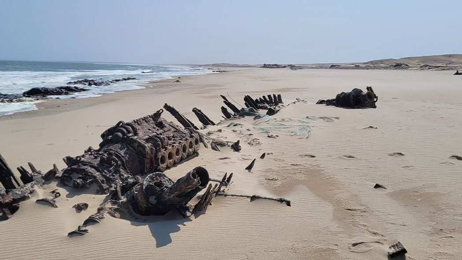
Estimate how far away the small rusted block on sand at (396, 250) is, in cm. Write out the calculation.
Edges: (388, 255), (404, 247)
True span ≈ 19.0 cm
Apparent span = √((404 − 388)² + (255 − 247)²) = 18 px
Focal length ≈ 310 px
Depth = focal length × true span ÷ apparent span = 310 × 19.0 ÷ 18 = 327.2 cm
